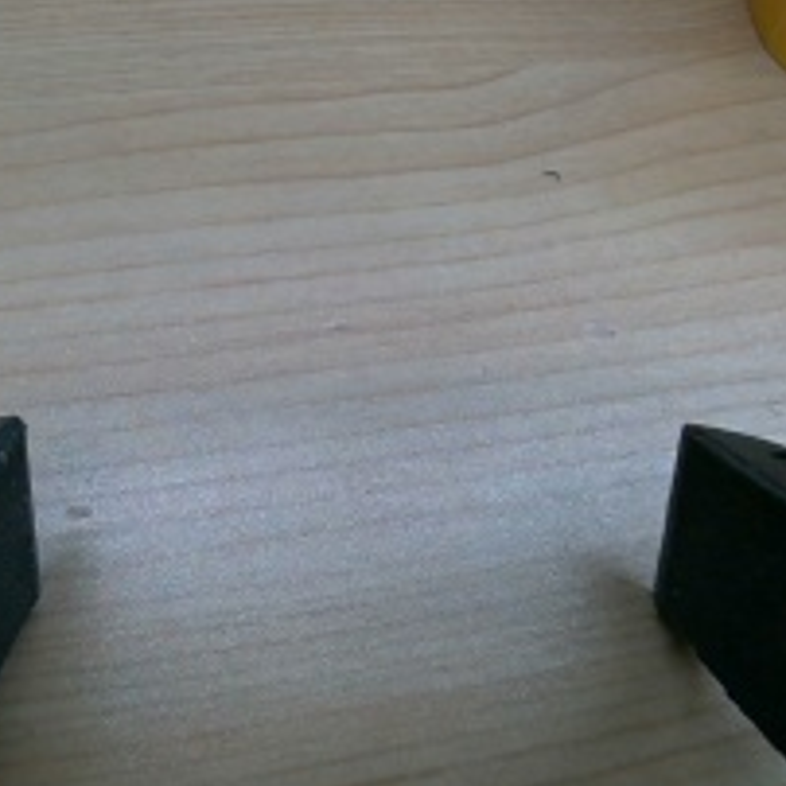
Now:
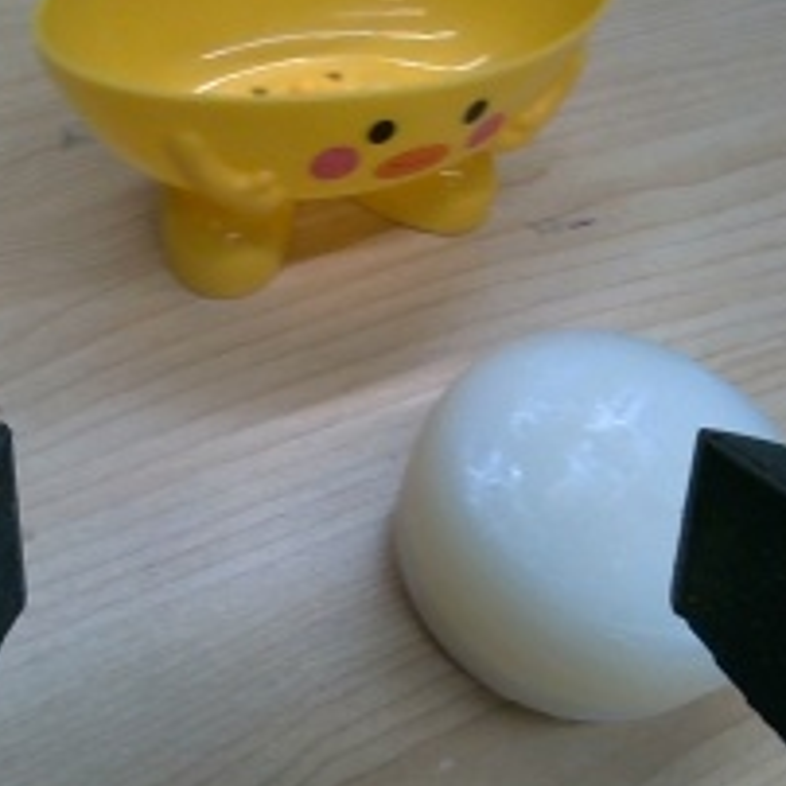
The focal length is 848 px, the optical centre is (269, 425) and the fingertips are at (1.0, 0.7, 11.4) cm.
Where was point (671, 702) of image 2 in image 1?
out of view
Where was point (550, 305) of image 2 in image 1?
out of view
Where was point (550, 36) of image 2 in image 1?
out of view
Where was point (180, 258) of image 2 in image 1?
out of view
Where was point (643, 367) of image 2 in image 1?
out of view
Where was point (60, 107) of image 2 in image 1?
out of view
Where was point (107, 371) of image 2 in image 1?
[695, 157]
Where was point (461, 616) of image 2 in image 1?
out of view
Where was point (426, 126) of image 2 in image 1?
out of view
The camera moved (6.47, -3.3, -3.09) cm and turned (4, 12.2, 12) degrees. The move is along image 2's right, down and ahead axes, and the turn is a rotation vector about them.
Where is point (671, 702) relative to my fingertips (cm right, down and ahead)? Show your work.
In image 1: out of view, so can't triangulate
Depth ≈ 13.0 cm
Right of the camera = (x - centre x) × depth / focal length = (671 - 269) × 13.0 / 848 = 6.2 cm
Down from the camera = (y - centre y) × depth / focal length = (702 - 425) × 13.0 / 848 = 4.2 cm
Offset = (right, down, depth) - fingertips = (6.2, 4.2, 13.0) - (1.0, 0.7, 11.4) = (5.2, 3.5, 1.6) cm
If I closed now, would that point be between the fingertips? no
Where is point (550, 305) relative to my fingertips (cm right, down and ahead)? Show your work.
In image 1: out of view, so can't triangulate
Depth ≈ 20.5 cm
Right of the camera = (x - centre x) × depth / focal length = (550 - 269) × 20.5 / 848 = 6.8 cm
Down from the camera = (y - centre y) × depth / focal length = (305 - 425) × 20.5 / 848 = -2.9 cm
Offset = (right, down, depth) - fingertips = (6.8, -2.9, 20.5) - (1.0, 0.7, 11.4) = (5.8, -3.6, 9.1) cm
If I closed now, would that point be between the fingertips? no
